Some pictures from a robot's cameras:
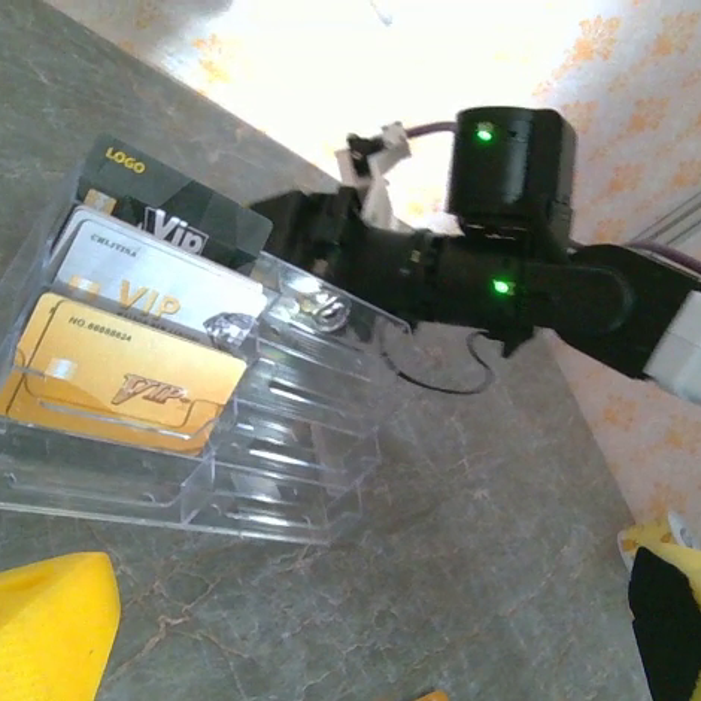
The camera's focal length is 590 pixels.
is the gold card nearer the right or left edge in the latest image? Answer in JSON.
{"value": "left"}

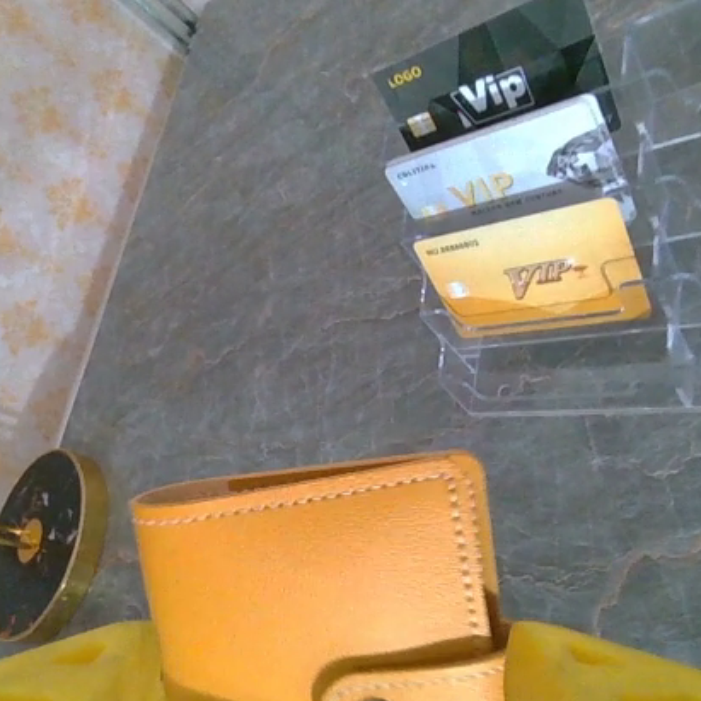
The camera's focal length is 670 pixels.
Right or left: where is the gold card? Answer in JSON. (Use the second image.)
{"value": "right"}

